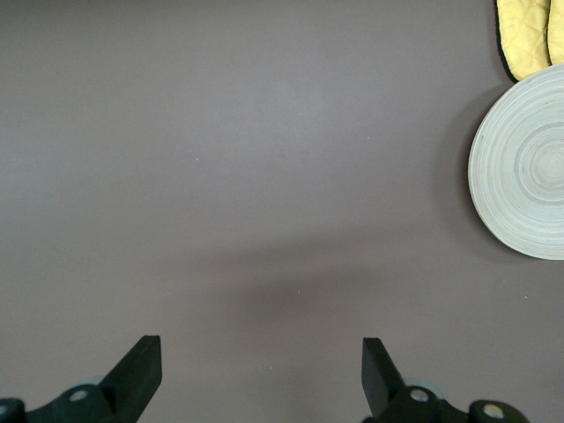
From where this photo was taken, how far away is the plate at (529, 176) in meters?
0.530 m
Does the camera see the mitt at (529, 35) at a greater distance than the spot at pixel (466, 369)? Yes or no?
No
Give me the range from the camera to the spot at pixel (79, 130). Give it in meters.
0.551 m
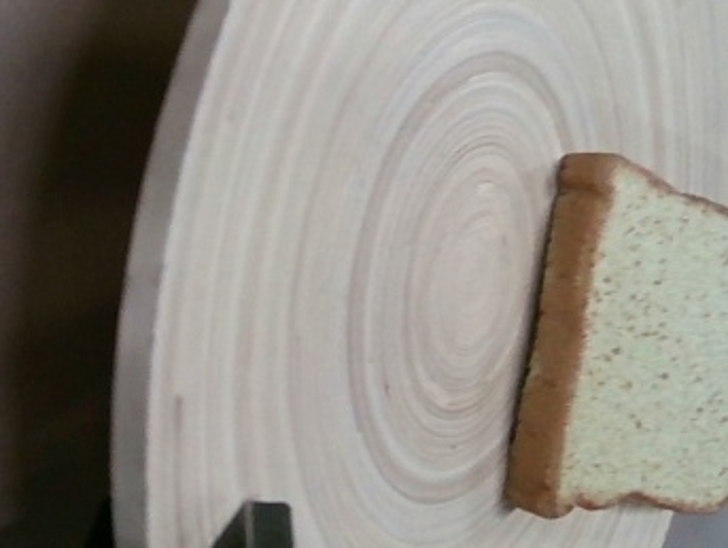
From where this photo was taken, how far away is the spot at pixel (279, 521) in meters?
0.151 m
Does the camera see the bread at (665, 343) at a greater distance than the plate at (406, 204)? Yes or no?
Yes
Give me the range from the camera to the spot at pixel (599, 385). Give it in meters.
0.276 m
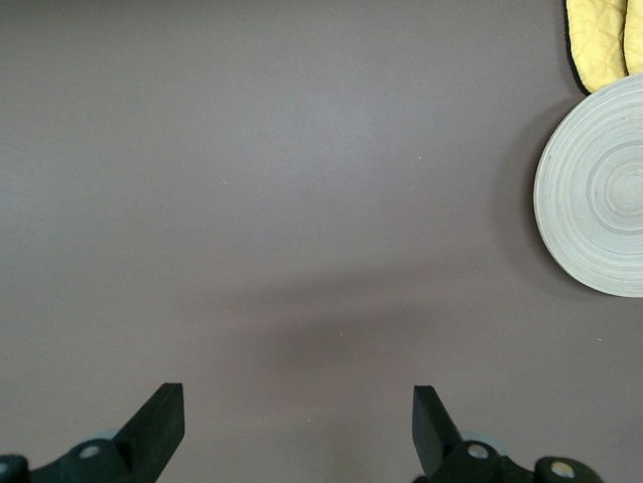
From where this photo was taken, how far away is the round pale-wood plate at (602, 197) in meters?
0.530 m
Give me the range from the camera to the spot at pixel (315, 400). Give it in meters.
0.598 m
